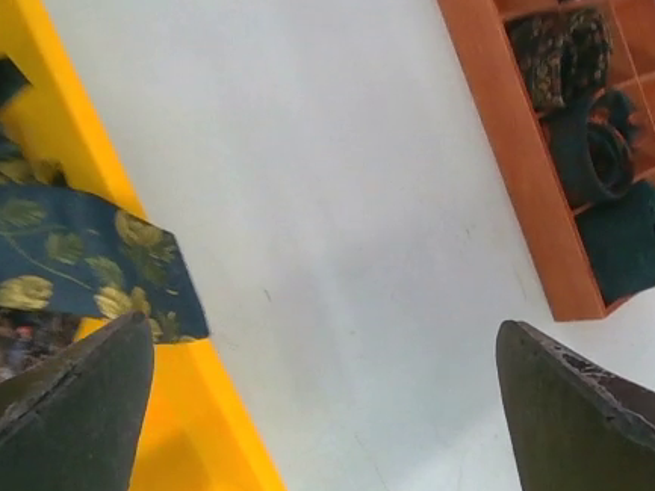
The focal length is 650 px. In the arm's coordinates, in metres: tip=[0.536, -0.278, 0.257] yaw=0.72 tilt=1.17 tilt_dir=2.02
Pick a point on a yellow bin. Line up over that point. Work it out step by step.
Yellow bin: at (206, 472)
Going straight down, the gripper lands at: (86, 369)
Error right in the image ≈ 0.060 m
Error up in the image ≈ -0.055 m
Image right, in the arm's axes = (cos(yaw), sin(yaw)) = (cos(0.72), sin(0.72)) = (0.752, 0.659)
Image up, in the arm's axes = (-sin(yaw), cos(yaw)) = (-0.659, 0.752)
Move = error right · image right + error up · image up = 0.060 · (0.752, 0.659) + (-0.055) · (-0.659, 0.752) = (0.081, -0.002) m
Target = tip + move = (0.536, -0.278) + (0.081, -0.002) = (0.617, -0.280) m
Length of the move = √(0.081² + (-0.002)²) = 0.081 m
Lined up before the move (within 0.02 m)? 0.081 ≥ 0.02, so no
